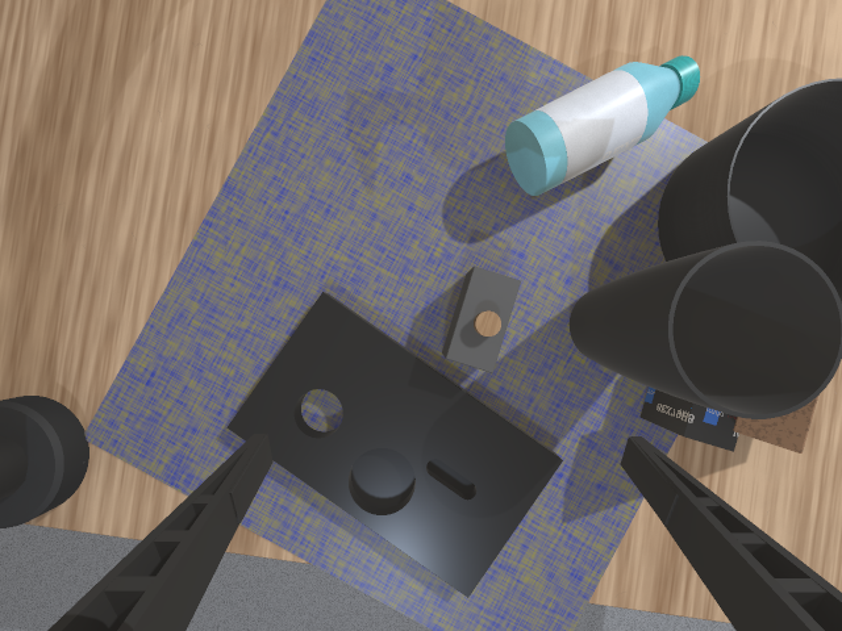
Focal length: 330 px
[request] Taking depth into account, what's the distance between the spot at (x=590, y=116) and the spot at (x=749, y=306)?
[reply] About 0.141 m.
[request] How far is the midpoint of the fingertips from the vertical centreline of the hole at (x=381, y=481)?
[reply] About 0.085 m.
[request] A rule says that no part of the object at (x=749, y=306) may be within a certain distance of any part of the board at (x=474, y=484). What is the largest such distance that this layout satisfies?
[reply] About 0.071 m.
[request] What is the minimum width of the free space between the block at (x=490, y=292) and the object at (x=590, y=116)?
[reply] About 0.065 m.
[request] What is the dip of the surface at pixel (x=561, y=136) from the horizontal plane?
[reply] About 9 degrees.
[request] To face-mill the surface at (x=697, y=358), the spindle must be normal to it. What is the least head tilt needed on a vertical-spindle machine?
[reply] About 85 degrees.
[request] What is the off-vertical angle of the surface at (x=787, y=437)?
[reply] About 41 degrees.
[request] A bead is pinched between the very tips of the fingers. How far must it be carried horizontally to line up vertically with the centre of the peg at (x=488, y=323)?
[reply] About 0.051 m.
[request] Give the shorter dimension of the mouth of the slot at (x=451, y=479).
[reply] About 0.013 m.
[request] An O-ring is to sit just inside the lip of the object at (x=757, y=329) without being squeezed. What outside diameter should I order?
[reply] About 0.072 m.
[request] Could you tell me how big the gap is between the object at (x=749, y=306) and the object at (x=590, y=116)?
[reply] About 0.075 m.
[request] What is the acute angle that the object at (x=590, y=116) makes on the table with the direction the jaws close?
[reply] About 28 degrees.
